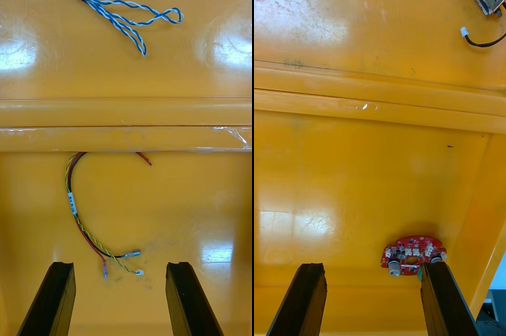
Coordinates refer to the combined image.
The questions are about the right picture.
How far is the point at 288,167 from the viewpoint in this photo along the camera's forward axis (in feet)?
0.83

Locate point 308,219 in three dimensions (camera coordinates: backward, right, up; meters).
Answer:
(-0.285, -0.093, -0.068)

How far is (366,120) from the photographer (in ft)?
0.79

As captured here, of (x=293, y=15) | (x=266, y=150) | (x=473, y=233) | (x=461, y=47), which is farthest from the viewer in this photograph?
(x=473, y=233)

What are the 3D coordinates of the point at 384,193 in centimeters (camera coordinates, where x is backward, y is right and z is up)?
(-28.0, 0.5, -3.3)

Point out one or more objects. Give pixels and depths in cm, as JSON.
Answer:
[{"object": "board", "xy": [412, 255], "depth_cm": 30.9}]

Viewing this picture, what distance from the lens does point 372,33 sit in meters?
0.21

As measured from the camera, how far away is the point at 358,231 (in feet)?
0.98

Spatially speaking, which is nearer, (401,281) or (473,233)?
(473,233)

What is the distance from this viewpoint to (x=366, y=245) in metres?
0.31

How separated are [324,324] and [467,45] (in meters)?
0.38

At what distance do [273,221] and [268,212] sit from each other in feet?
0.05

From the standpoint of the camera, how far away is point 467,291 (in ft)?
0.95

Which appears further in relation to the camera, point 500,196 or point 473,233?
point 473,233

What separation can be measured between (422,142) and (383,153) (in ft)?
0.16

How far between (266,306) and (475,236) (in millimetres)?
302

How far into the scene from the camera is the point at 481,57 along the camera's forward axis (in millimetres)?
226

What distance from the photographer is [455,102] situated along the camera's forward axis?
0.18 m
